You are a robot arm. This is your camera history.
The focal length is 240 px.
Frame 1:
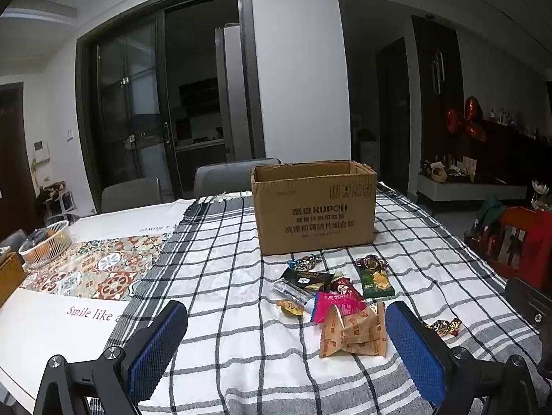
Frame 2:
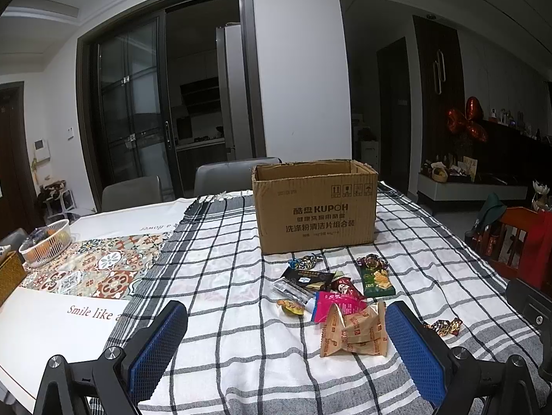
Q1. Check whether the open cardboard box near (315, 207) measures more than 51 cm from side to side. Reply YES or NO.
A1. NO

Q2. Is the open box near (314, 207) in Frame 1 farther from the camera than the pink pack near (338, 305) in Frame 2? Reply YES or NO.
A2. YES

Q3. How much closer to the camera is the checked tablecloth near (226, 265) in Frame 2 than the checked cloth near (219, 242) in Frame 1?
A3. 9.4 cm

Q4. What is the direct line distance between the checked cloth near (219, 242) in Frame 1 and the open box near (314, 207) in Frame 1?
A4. 24.6 cm

